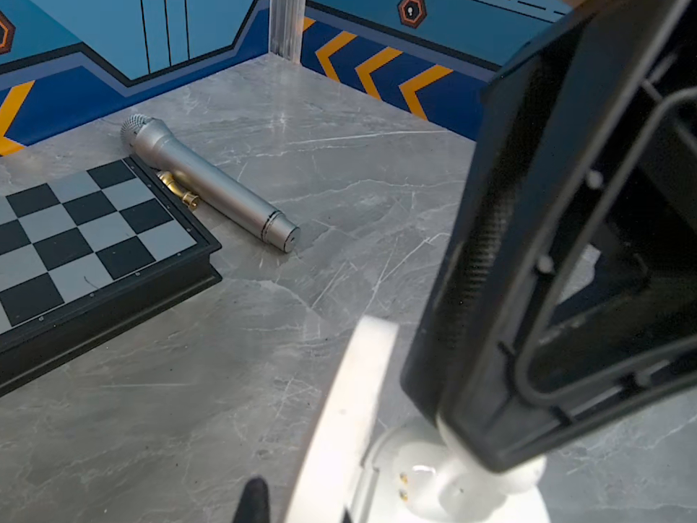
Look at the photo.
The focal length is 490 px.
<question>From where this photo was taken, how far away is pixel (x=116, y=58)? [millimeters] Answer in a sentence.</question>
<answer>I'd estimate 583 millimetres.</answer>
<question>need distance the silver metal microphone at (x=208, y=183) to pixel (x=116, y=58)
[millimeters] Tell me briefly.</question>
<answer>Just about 265 millimetres.</answer>
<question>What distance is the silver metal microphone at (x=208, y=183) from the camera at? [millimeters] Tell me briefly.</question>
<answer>Around 463 millimetres.</answer>
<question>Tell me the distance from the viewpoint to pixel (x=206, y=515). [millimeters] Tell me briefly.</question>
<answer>Close to 290 millimetres.</answer>
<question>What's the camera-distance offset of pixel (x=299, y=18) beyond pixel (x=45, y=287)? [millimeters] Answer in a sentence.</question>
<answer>The gap is 454 millimetres.</answer>
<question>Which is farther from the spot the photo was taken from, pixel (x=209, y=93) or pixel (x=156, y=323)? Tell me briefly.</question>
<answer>Pixel (x=209, y=93).</answer>
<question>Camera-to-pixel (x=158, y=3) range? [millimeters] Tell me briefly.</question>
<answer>595 millimetres or so.</answer>
